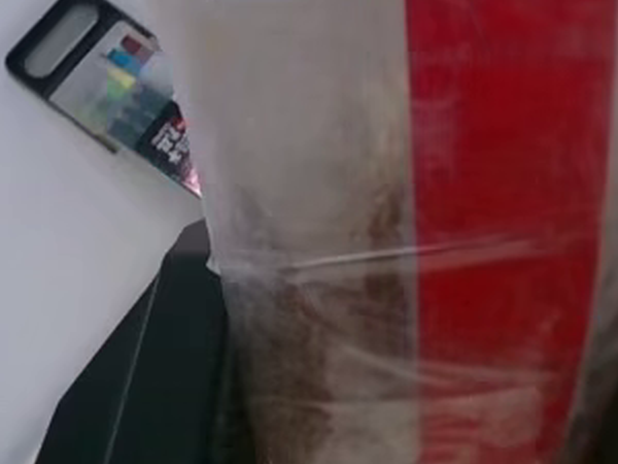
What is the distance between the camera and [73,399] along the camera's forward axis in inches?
2.47

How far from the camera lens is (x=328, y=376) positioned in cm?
6.5

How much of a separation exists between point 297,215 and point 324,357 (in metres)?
0.012

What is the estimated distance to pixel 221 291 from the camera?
6.9cm

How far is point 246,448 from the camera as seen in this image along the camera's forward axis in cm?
7.0

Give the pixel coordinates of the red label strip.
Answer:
(493, 69)

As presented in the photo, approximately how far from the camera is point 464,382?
0.210 ft

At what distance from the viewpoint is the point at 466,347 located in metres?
0.062

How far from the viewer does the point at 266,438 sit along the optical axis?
0.072 m

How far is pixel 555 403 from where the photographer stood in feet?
0.219

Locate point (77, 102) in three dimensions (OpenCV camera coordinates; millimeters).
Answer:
(-161, -91, 568)

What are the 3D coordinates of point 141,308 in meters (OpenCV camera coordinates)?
(-0.014, 0.006, 0.070)
